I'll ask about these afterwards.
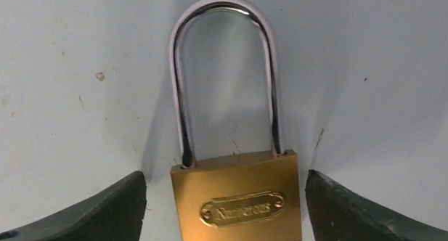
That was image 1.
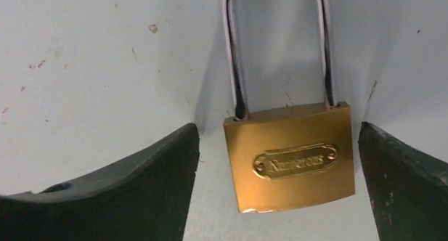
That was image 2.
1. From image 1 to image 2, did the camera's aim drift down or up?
down
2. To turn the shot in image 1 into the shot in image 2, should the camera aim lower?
yes
